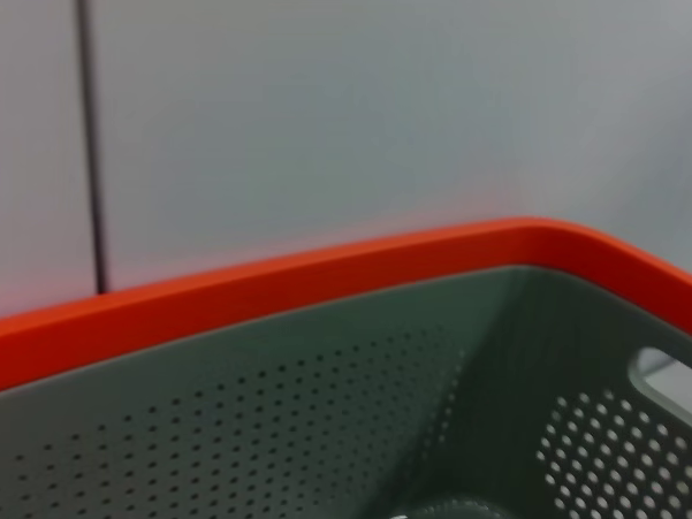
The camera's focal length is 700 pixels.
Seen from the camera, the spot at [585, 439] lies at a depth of 38.2 centimeters.
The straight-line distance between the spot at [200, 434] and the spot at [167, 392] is 3.2 centimeters.
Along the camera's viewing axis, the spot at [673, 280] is 33.2 centimeters out.
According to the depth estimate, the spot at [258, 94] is 25.0 centimeters from the camera.
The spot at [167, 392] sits 28.2 centimeters from the camera.
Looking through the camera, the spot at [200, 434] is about 30.4 centimeters away.
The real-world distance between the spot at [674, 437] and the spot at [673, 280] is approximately 7.9 centimeters.
